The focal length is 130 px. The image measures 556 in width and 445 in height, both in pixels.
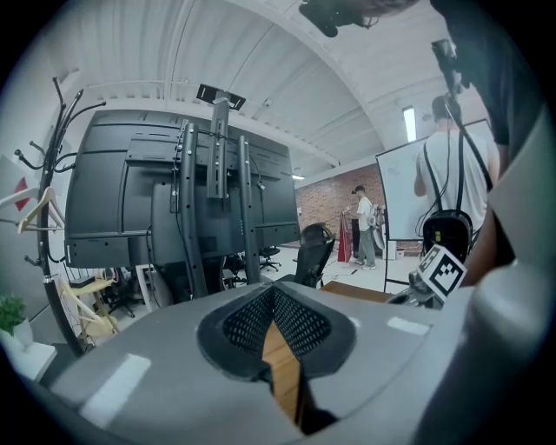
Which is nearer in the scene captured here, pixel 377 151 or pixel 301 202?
pixel 377 151

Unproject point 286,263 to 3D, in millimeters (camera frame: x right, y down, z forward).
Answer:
(237, 1148, 3388)

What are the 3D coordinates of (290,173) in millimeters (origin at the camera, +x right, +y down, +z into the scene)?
(89, -318, 848)

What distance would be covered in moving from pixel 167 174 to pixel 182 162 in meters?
0.10

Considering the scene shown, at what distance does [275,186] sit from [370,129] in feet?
9.70

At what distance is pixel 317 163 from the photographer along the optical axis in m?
3.89

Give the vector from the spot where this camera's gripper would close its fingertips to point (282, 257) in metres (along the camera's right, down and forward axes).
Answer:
(0.155, 1.059, 3.740)

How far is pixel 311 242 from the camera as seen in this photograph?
842 millimetres

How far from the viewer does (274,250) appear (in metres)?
3.17

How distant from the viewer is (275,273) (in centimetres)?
291.9

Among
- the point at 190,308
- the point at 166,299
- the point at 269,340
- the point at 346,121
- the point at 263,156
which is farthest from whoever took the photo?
the point at 346,121

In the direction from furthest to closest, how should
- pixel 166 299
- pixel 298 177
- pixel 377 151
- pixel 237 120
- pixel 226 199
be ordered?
pixel 298 177, pixel 377 151, pixel 237 120, pixel 166 299, pixel 226 199

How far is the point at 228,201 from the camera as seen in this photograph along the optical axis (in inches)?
20.70

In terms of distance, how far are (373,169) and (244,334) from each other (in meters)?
4.36

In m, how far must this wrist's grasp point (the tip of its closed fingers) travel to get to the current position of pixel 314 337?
0.05

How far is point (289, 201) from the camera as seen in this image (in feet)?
2.64

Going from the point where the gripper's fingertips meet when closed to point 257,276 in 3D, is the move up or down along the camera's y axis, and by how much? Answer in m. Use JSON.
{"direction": "down", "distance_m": 0.158}

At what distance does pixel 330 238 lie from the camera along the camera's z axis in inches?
36.95

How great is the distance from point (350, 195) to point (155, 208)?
423.1cm

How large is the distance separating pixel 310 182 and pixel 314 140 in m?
1.82

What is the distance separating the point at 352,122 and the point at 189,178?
3.00 metres

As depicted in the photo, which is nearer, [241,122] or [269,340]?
[269,340]

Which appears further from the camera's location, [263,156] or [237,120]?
[237,120]

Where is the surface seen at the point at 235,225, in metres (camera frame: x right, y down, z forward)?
(-0.173, 0.020, 0.532)

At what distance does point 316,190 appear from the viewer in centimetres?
439.4

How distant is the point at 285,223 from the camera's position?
73.9 centimetres

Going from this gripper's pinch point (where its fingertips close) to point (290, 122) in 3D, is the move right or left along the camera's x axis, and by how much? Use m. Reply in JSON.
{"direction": "right", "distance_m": 0.244}
